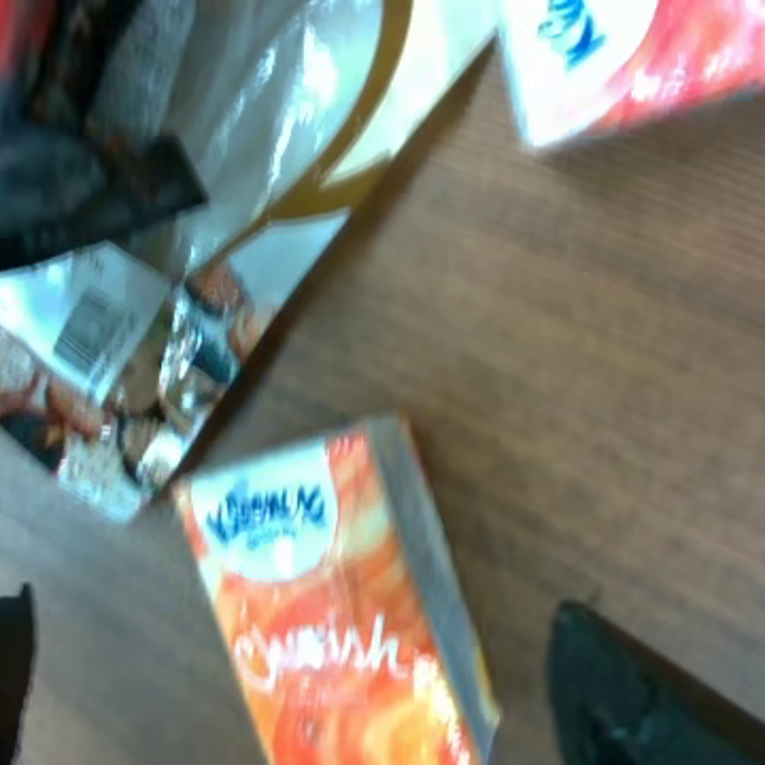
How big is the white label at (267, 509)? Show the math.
Actual span ≈ 2.5 cm
Edges: (255, 465), (288, 579)
Span in the image = √((288 - 255)² + (579 - 465)²) = 119 px
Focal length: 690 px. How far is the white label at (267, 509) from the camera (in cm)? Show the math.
Depth = focal length × actual span / span in the image = 690 × 2.5 / 119 = 14.5 cm
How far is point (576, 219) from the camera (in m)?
0.141
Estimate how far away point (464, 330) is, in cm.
15.2
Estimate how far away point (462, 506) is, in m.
0.157
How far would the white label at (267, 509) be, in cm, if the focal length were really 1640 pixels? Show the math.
Depth = focal length × actual span / span in the image = 1640 × 2.5 / 119 = 34.5 cm
